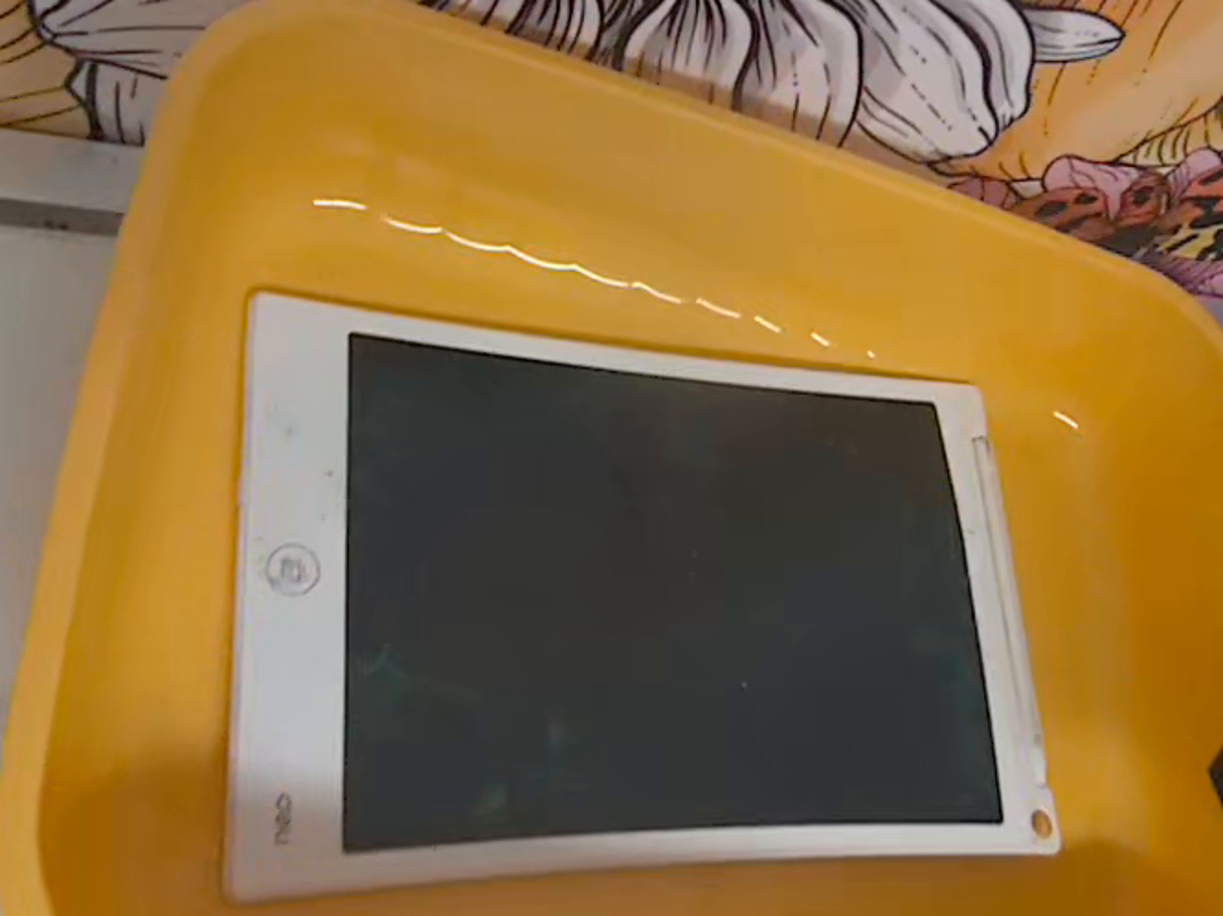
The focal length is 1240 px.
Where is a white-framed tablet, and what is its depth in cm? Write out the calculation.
Pixel: (630, 615)
Opposite edges: (235, 598), (1009, 553)
Size in the image = √((1009 - 235)² + (598 - 553)²) = 775 px
Physical size ≈ 24.5 cm
Depth = focal length × physical size / size in the image = 1240 × 24.5 / 775 = 39.2 cm
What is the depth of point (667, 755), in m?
0.350
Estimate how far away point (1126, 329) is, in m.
0.431
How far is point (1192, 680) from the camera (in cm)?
41.5
